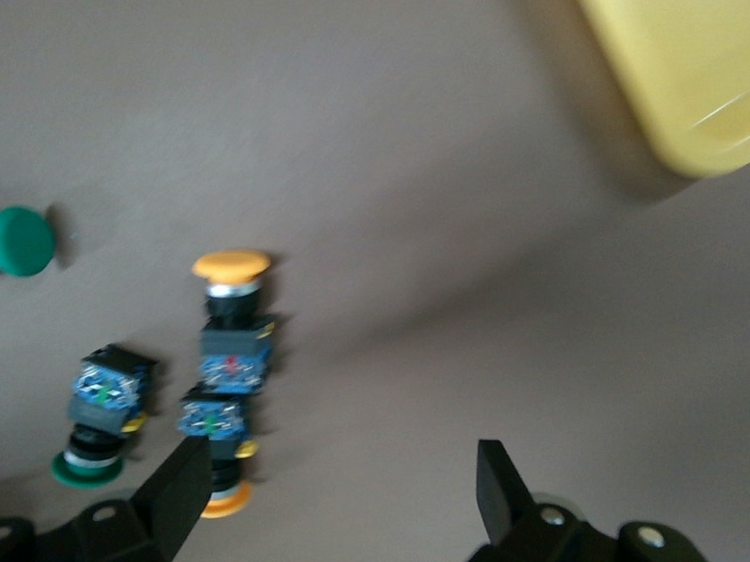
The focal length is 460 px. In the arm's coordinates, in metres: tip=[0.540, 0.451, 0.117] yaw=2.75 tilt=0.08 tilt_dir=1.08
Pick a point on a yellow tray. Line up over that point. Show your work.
Yellow tray: pixel (677, 53)
Going straight down, the gripper lands at: (360, 338)
Offset right in the picture ≈ 0.179 m
Offset up in the picture ≈ 0.165 m
Picture right, in the arm's axes = (cos(yaw), sin(yaw)) = (cos(2.75), sin(2.75)) = (-0.924, 0.382)
Picture up, in the arm's axes = (-sin(yaw), cos(yaw)) = (-0.382, -0.924)
Move = offset right × picture right + offset up × picture up = 0.179 × (-0.924, 0.382) + 0.165 × (-0.382, -0.924) = (-0.228, -0.084) m
New position = tip + move = (0.540, 0.451) + (-0.228, -0.084) = (0.312, 0.367) m
Distance to move = √((-0.228)² + (-0.084)²) = 0.243 m
Already lined up (within 0.02 m)? 0.243 ≥ 0.02, so no
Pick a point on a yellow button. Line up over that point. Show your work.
Yellow button: pixel (227, 266)
Going straight down, the gripper lands at: (360, 338)
Offset right in the picture ≈ -0.069 m
Offset up in the picture ≈ 0.053 m
Picture right, in the arm's axes = (cos(yaw), sin(yaw)) = (cos(2.75), sin(2.75)) = (-0.924, 0.382)
Picture up, in the arm's axes = (-sin(yaw), cos(yaw)) = (-0.382, -0.924)
Move = offset right × picture right + offset up × picture up = -0.069 × (-0.924, 0.382) + 0.053 × (-0.382, -0.924) = (0.044, -0.075) m
New position = tip + move = (0.540, 0.451) + (0.044, -0.075) = (0.584, 0.376) m
Distance to move = √(0.044² + (-0.075)²) = 0.087 m
Already lined up (within 0.02 m)? 0.087 ≥ 0.02, so no
